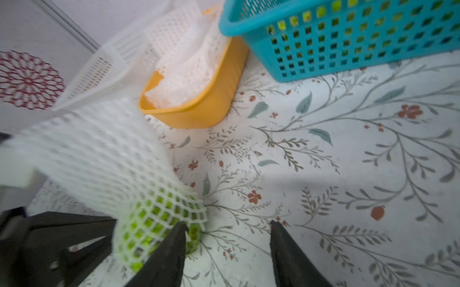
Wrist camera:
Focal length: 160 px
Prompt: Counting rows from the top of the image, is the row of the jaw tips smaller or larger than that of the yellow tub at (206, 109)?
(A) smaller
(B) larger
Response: (B)

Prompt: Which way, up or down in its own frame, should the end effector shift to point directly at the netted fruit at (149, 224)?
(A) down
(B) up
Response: (A)

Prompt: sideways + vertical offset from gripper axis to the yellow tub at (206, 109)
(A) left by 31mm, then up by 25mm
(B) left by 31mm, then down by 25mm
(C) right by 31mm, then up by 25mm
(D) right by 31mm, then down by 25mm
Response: (A)

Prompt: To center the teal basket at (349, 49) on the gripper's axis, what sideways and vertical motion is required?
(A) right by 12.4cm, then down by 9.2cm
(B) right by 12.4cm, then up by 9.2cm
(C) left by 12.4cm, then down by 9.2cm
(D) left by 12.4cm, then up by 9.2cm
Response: (B)

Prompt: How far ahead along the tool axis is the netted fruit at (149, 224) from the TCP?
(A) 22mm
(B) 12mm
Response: (A)

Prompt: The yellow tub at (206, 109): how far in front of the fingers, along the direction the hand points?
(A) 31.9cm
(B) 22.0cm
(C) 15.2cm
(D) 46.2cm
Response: (C)

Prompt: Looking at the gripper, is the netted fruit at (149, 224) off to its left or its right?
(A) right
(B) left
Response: (B)

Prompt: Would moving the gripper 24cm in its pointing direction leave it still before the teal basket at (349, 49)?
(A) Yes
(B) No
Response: (B)

